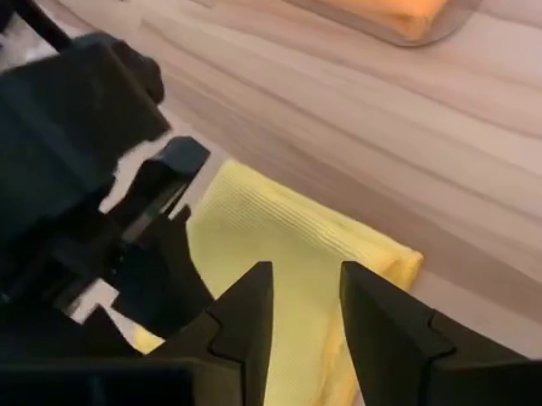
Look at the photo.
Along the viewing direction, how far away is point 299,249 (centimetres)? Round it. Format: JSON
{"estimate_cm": 23}
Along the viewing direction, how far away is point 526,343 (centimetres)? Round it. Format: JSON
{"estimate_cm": 18}
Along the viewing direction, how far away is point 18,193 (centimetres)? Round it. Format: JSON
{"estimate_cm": 11}
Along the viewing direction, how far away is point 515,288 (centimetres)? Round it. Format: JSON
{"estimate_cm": 19}
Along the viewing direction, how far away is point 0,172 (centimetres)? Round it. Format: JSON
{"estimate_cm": 11}
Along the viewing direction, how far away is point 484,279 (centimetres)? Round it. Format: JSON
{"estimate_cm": 19}
